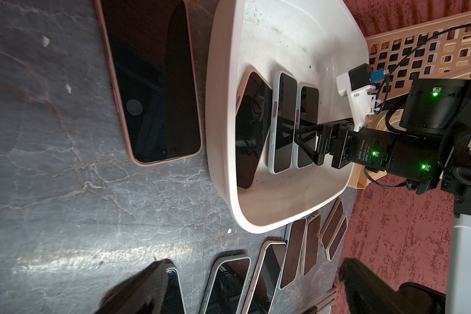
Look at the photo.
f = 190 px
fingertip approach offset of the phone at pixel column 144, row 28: 13.1 centimeters
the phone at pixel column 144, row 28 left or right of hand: left
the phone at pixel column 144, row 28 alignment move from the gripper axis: 9.7 centimeters left / 11.4 centimeters up
